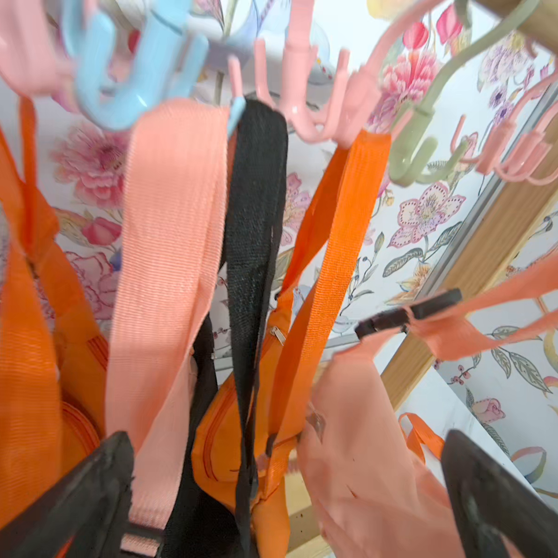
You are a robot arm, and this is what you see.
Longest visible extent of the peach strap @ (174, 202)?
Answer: Roughly 23 cm
